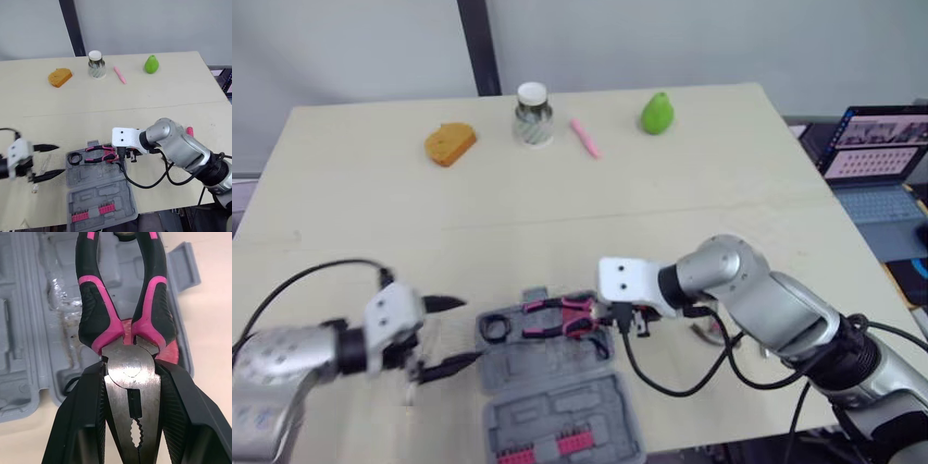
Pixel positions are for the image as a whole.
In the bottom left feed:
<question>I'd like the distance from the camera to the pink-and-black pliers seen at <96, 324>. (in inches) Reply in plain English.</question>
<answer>Looking through the camera, the pink-and-black pliers seen at <96, 324> is about 3.6 inches away.</answer>
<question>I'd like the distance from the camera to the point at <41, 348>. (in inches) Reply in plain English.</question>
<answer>Looking through the camera, the point at <41, 348> is about 6.7 inches away.</answer>
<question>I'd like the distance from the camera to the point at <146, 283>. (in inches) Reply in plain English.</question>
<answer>Looking through the camera, the point at <146, 283> is about 3.8 inches away.</answer>
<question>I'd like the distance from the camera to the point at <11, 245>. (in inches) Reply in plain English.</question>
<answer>Looking through the camera, the point at <11, 245> is about 7.3 inches away.</answer>
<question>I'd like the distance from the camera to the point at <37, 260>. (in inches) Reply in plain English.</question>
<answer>Looking through the camera, the point at <37, 260> is about 7.3 inches away.</answer>
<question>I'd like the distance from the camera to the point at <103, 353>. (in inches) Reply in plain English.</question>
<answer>Looking through the camera, the point at <103, 353> is about 3.3 inches away.</answer>
